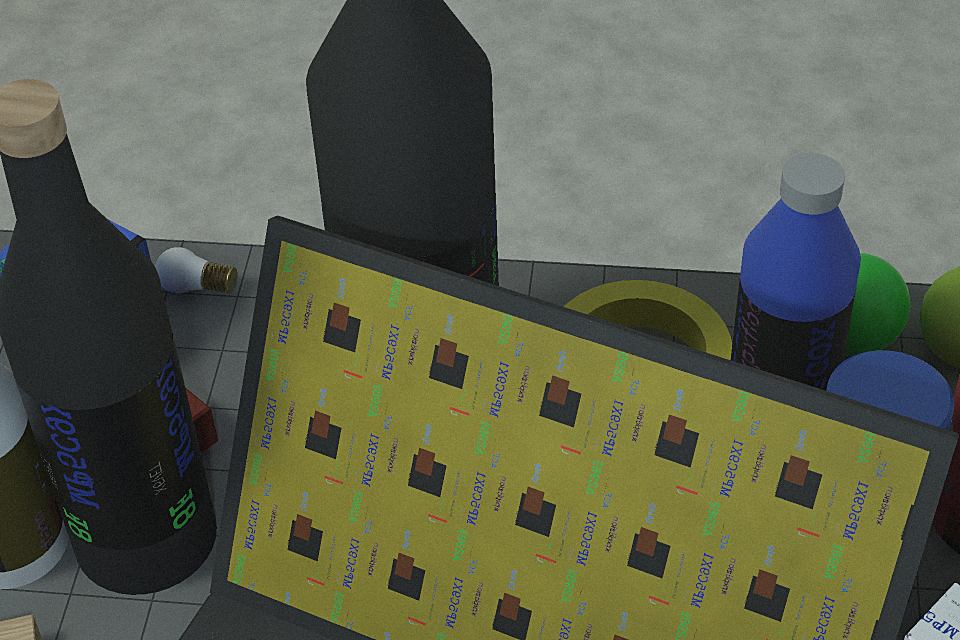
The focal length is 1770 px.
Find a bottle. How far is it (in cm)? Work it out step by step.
Pixel: (798, 278)
Edge pixels: (742, 258), (857, 278)
Span in pixels = √((857 - 742)² + (278 - 258)²) = 117 px
Actual span ≈ 5.8 cm
Depth = focal length × actual span / span in pixels = 1770 × 5.8 / 117 = 87.7 cm
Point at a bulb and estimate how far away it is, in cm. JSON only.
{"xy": [193, 272], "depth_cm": 104.8}
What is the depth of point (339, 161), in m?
0.830
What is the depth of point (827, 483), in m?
0.761
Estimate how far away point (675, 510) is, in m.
0.792
